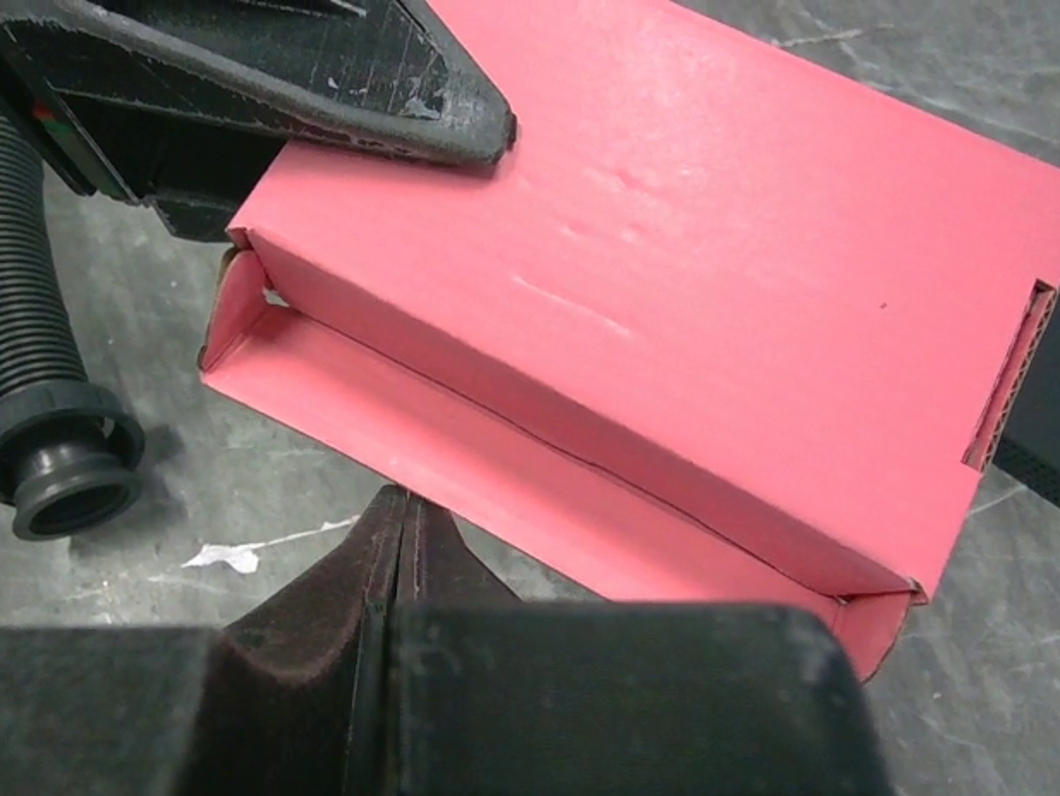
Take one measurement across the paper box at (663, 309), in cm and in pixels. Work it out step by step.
Physical size ≈ 12.6 cm
Edges: (287, 148), (989, 450)
Size in the image = √((989 - 287)² + (450 - 148)²) = 764 px
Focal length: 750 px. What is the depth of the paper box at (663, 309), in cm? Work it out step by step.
Distance from the camera = focal length × physical size / size in the image = 750 × 12.6 / 764 = 12.4 cm
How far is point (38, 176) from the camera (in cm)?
39.7
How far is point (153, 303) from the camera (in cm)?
39.6
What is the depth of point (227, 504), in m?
0.36
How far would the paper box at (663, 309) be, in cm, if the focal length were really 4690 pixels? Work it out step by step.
Distance from the camera = focal length × physical size / size in the image = 4690 × 12.6 / 764 = 77.3 cm
